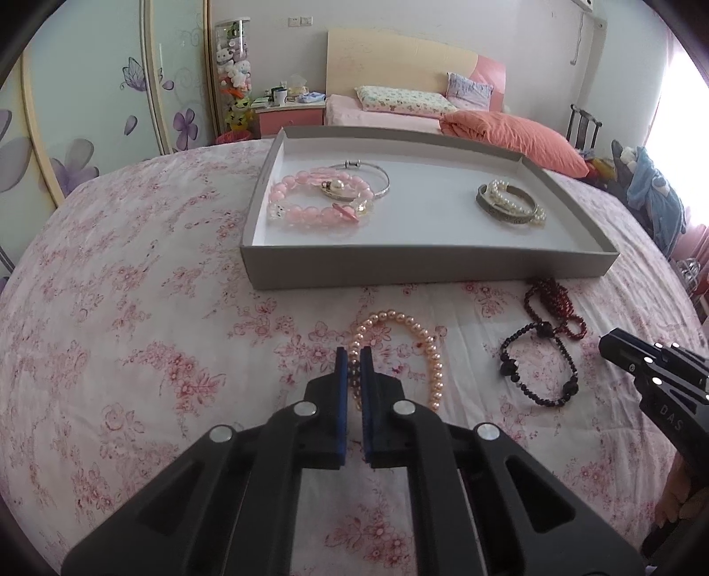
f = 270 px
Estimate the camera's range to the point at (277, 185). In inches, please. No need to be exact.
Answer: 8 inches.
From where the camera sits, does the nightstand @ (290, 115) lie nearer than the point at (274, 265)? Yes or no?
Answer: No.
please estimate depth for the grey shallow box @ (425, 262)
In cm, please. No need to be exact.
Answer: 15 centimetres.
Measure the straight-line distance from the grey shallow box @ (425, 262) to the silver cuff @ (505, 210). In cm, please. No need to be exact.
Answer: 15 centimetres.
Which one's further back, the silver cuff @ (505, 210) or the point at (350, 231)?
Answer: The silver cuff @ (505, 210).
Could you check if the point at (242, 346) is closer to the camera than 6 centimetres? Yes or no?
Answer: No.
